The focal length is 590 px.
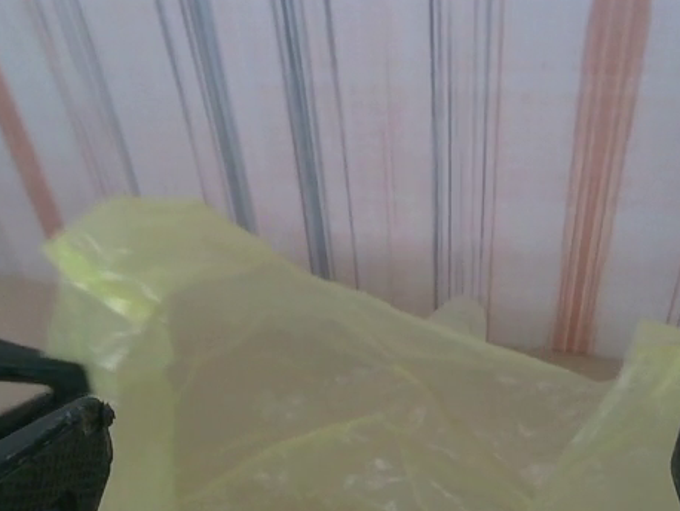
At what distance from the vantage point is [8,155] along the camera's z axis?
0.695 meters

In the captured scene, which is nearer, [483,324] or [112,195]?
[483,324]

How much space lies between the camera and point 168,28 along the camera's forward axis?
0.538m

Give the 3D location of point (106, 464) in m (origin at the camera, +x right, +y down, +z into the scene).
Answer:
(-0.036, 0.032, 0.094)

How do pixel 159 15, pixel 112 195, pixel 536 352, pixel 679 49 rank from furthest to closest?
pixel 112 195 > pixel 536 352 > pixel 159 15 > pixel 679 49

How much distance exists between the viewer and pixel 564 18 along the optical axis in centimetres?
42.3

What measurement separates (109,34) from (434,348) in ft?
1.396

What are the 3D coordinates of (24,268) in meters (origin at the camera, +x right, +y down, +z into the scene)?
(-0.416, 0.016, 0.807)

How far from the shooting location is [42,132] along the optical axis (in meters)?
0.659

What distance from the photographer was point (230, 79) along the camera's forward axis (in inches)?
21.52

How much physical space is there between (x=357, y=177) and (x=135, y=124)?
238 millimetres

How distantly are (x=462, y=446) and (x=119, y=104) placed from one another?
46.3 centimetres

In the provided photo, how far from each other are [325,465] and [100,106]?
0.421 m

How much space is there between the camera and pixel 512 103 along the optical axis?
18.58 inches

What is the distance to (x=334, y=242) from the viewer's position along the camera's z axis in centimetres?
61.5

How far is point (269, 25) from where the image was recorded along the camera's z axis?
19.89 inches

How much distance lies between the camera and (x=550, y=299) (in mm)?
566

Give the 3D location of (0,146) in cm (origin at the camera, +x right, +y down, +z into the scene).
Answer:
(-38.6, -12.5, 69.1)

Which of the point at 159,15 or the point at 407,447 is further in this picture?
the point at 159,15

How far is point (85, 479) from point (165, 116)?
1.804 feet

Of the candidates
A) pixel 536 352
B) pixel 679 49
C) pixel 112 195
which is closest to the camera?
pixel 679 49

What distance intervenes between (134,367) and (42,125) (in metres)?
0.496

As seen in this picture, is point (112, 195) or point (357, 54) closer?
point (357, 54)
